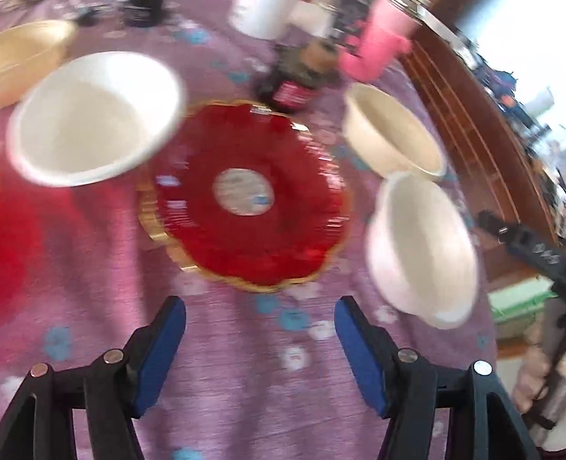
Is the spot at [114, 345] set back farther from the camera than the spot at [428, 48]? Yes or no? no
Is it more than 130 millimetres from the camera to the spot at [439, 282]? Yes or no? yes
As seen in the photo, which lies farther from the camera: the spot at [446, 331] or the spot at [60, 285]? the spot at [446, 331]
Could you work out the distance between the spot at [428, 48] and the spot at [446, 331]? 1222 millimetres
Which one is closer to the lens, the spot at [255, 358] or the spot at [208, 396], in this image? the spot at [208, 396]
